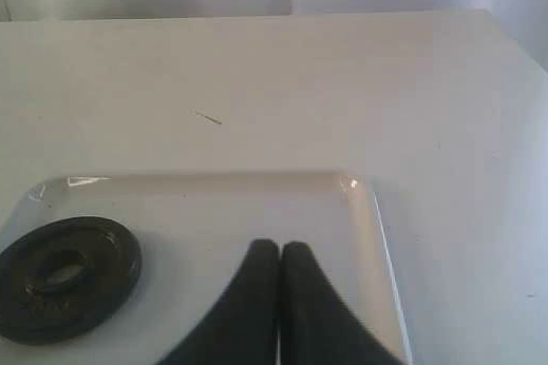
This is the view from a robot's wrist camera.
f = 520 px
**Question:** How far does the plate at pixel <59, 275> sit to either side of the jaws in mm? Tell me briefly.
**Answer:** 134 mm left, approximately.

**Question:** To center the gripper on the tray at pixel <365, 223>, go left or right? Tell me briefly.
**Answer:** Right, no doubt.

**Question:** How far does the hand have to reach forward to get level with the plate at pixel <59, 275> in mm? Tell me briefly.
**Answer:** It's 174 mm.

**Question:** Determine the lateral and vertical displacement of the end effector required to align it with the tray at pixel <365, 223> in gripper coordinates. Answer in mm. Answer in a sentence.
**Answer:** It's 61 mm right and 108 mm down in the gripper's frame.

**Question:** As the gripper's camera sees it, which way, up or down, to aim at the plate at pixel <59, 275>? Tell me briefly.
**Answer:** Down, in its own frame.

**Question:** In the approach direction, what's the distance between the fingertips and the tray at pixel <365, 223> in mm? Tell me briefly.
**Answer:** 208 mm along the approach axis.

